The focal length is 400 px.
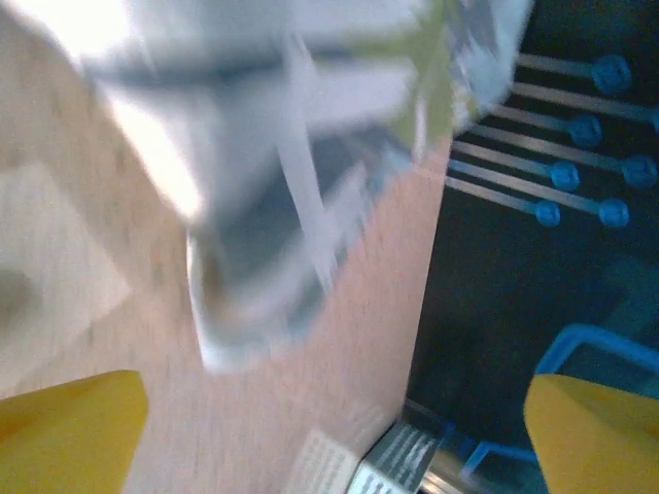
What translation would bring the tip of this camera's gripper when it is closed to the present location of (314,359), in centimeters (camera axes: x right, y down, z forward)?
(-1.1, 3.9, 16.5)

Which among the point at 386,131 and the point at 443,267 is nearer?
the point at 386,131

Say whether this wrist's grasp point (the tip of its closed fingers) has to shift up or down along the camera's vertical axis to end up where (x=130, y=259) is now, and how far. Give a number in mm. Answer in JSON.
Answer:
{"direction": "up", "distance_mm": 31}

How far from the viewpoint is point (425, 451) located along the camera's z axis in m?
0.65

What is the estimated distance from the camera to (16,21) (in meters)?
0.07

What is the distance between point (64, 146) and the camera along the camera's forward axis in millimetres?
84

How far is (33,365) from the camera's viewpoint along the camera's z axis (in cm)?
9.9

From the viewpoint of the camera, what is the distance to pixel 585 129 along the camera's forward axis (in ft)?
0.84

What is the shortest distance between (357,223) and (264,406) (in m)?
0.12

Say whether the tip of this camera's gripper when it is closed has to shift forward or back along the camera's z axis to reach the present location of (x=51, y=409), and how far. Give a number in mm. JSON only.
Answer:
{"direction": "back", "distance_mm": 21}

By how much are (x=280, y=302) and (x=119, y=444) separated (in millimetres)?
55

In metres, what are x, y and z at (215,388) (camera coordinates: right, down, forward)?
(-0.049, 0.061, 0.173)

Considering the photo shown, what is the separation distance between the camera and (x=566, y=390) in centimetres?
7.9

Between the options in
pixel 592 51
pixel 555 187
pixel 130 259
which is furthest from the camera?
pixel 555 187

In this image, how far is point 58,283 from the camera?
0.10 m

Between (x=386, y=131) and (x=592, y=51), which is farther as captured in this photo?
(x=592, y=51)

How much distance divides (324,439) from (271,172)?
328 mm

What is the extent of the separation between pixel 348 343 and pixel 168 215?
0.22 meters

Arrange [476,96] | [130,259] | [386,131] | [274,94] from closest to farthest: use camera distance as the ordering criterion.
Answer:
1. [274,94]
2. [130,259]
3. [386,131]
4. [476,96]

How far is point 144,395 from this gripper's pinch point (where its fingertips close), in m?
0.04

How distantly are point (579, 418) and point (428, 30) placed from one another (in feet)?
0.38

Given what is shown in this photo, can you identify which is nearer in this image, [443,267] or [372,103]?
[372,103]

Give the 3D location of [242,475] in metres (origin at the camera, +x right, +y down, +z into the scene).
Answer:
(-0.052, 0.137, 0.236)

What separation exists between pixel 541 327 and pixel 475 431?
0.33 m

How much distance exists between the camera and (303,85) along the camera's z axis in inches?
3.67

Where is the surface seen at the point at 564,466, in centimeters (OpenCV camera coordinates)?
(4.7, 4.4, 7.9)

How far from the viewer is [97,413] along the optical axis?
0.08 metres
